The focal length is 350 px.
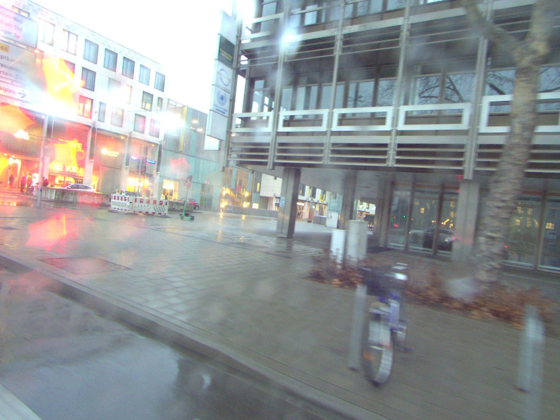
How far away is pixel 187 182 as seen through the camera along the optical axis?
27502 mm

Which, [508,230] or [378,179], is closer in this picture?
[508,230]

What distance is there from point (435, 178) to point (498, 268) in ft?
23.3

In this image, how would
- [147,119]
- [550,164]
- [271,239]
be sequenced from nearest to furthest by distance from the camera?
[550,164] < [271,239] < [147,119]

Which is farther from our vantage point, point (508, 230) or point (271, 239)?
point (271, 239)

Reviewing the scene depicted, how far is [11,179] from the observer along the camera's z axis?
48244mm

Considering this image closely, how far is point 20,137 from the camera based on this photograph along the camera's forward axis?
42.2 m

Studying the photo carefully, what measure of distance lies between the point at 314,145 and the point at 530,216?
20.6 m

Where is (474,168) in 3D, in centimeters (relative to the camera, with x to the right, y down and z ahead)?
(616, -125, 1063)

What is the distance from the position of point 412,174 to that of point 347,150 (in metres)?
2.64

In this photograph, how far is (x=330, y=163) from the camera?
13.0 metres

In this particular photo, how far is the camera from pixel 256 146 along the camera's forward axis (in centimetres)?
1508

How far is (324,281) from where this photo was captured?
7274 millimetres

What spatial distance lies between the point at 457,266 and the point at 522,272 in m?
2.42

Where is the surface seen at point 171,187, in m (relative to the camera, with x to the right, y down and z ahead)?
(-6.85, -1.40, 22.49)

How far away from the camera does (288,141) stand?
14.1 metres

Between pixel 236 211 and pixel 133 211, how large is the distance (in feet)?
136

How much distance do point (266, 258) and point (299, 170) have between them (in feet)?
23.4

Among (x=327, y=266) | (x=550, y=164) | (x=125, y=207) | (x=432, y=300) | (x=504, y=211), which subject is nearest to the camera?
(x=432, y=300)

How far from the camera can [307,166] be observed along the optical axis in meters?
14.8

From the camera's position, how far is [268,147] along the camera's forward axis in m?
14.7

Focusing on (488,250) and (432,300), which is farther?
(488,250)

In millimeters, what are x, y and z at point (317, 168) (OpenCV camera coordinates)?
(1628, -1678, 14674)
